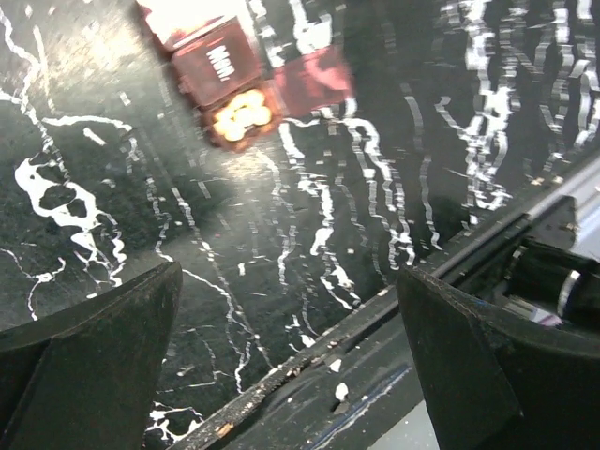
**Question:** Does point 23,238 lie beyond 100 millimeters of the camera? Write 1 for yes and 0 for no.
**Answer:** 1

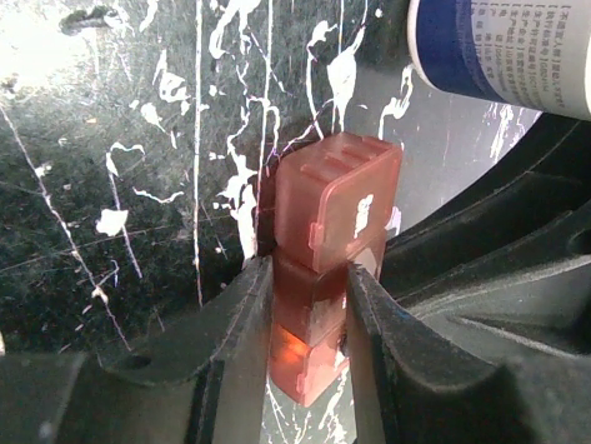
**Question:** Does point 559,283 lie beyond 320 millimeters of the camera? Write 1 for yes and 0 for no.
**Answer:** 0

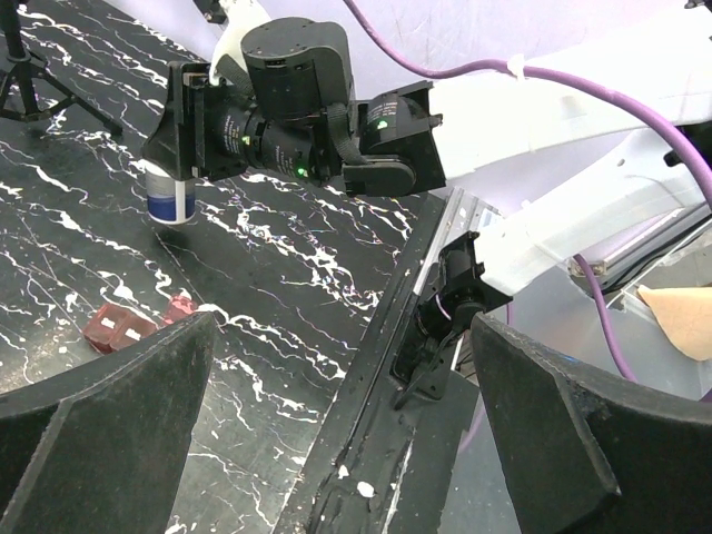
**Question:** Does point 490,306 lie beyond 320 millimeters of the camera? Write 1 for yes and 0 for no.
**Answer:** 1

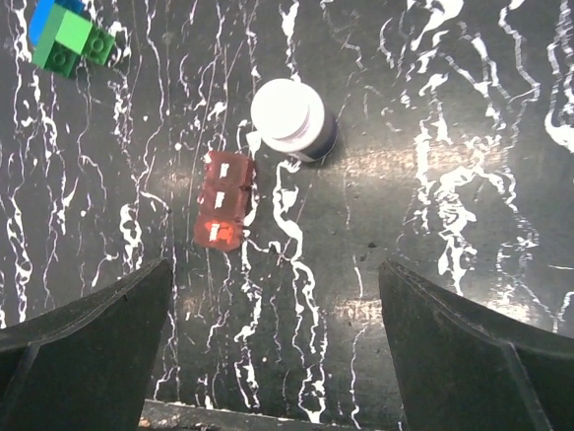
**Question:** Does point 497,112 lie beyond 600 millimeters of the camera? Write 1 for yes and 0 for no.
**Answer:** 0

